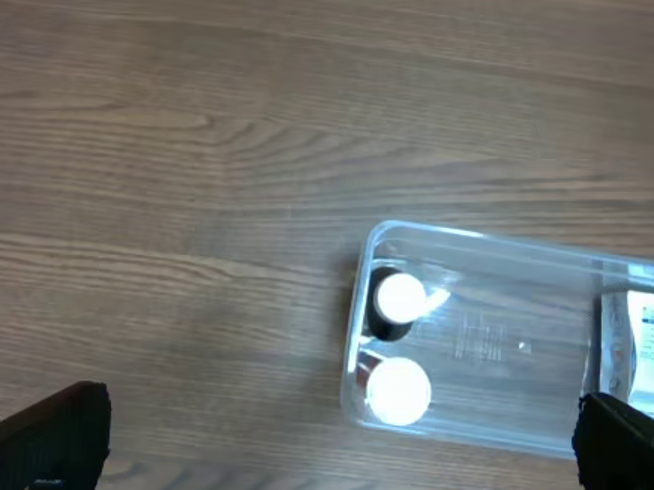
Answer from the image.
Operator: Give an estimate of the distance between the surface at [347, 472] and the surface at [300, 126]. Report lengths in millimeters.
Robot: 288 millimetres
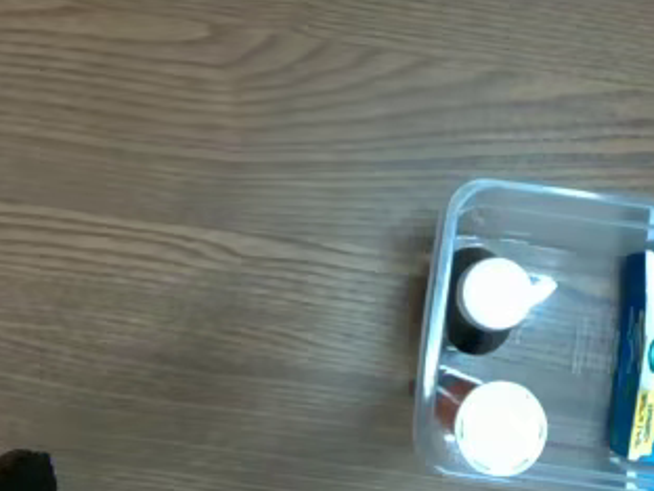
Operator: Give an estimate of the distance between the surface at [608, 143] and the surface at [164, 19]. Report lengths in millimeters.
Robot: 277 millimetres
